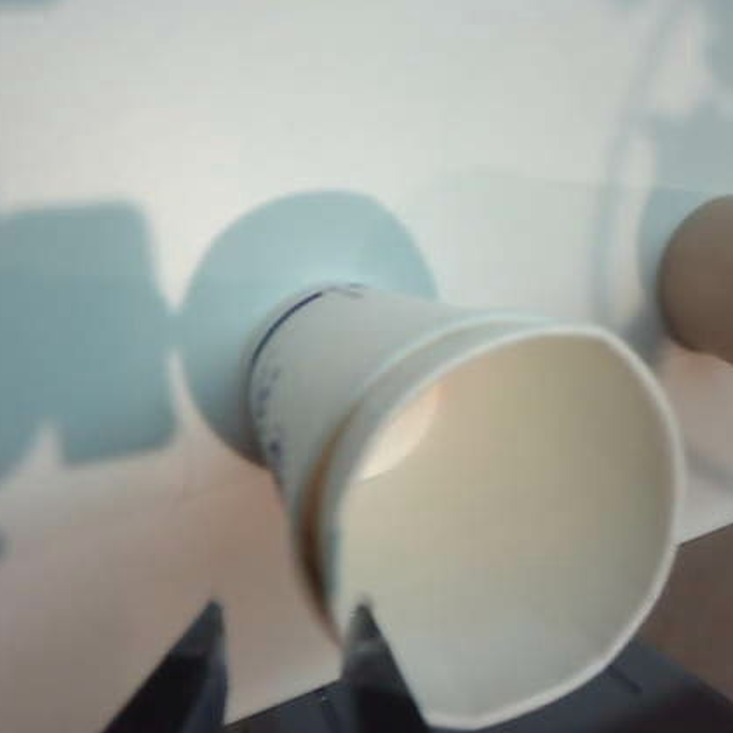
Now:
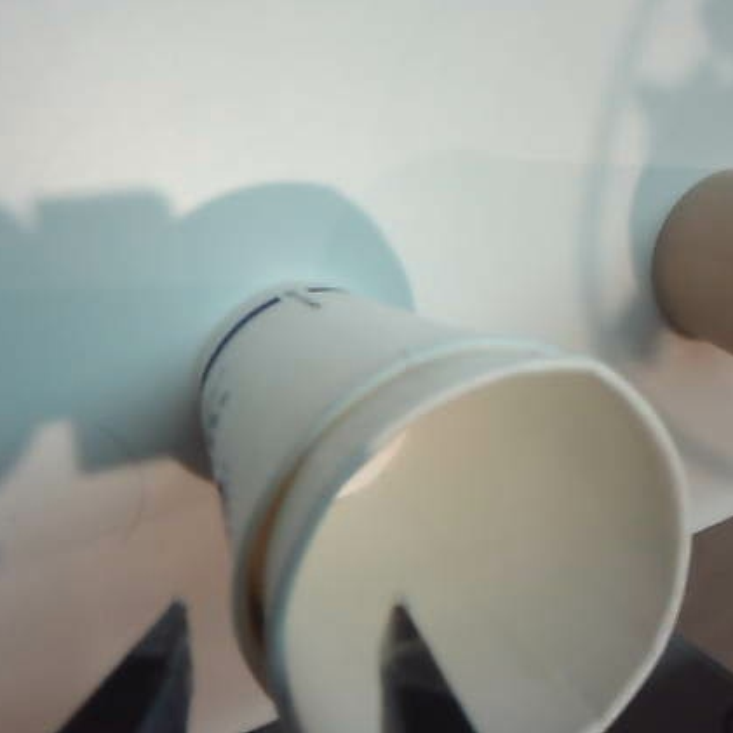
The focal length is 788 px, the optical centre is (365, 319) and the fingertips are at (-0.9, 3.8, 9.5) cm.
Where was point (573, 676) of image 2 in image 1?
[574, 624]
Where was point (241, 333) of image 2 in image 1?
[287, 322]
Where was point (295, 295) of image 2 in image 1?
[336, 289]
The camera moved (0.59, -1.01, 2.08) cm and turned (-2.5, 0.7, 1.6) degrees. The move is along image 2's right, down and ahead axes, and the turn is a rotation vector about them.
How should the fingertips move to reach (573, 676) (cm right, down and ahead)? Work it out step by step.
Match in image 1: (574, 624)
Lens distortion: small
With the camera's turn undone = (574, 624) rotated by (2.5, -0.7, -1.6) degrees = (568, 579)
Disparity in y = 579 - 676 = -97 px
Pixels from centre = 579 - 319 = 260 px
Depth = (focal length × move down - pixels from centre × move ahead) / disparity = (788 × (-1.01) - 260 × 2.08) / (-97) = (-795.88 - 540.8) / (-97) = -1336.68 / (-97) = 13.8 cm
Right of the camera = (x - centre x) × depth / focal length = (573 - 365) × 13.8 / 788 = 3.6 cm
Down from the camera = (y - centre y) × depth / focal length = (676 - 319) × 13.8 / 788 = 6.3 cm
Offset = (right, down, depth) - fingertips = (3.6, 6.3, 13.8) - (-0.9, 3.8, 9.5) = (4.5, 2.5, 4.3) cm
Is that point where the fingertips would close? no
